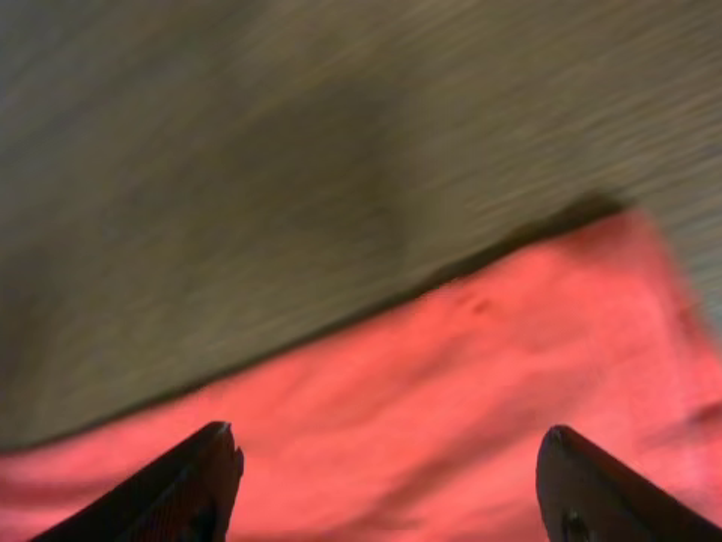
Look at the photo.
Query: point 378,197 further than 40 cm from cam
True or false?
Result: false
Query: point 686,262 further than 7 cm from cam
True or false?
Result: true
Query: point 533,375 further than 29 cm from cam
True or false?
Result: false
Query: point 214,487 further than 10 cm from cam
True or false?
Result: false
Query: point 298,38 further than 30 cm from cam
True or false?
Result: false
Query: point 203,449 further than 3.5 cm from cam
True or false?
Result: true
